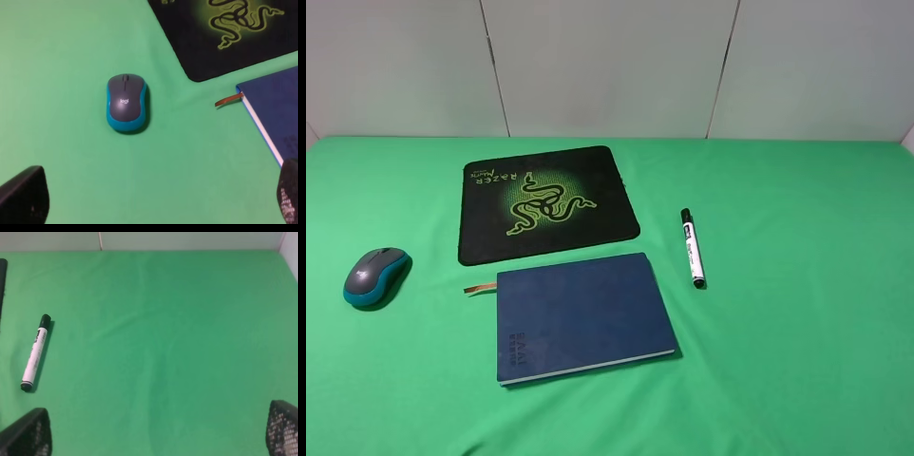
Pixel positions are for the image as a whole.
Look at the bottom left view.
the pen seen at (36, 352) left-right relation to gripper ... Left.
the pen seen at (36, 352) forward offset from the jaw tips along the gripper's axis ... 302 mm.
